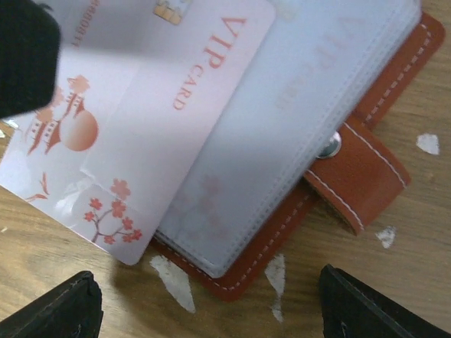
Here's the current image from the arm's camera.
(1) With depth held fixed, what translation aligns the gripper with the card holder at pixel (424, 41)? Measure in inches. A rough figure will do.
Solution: 2 in right / 3 in up
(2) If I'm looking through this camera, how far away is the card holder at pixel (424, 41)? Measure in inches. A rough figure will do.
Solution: approximately 3 in
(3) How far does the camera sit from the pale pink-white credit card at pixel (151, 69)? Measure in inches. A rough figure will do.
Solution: approximately 3 in
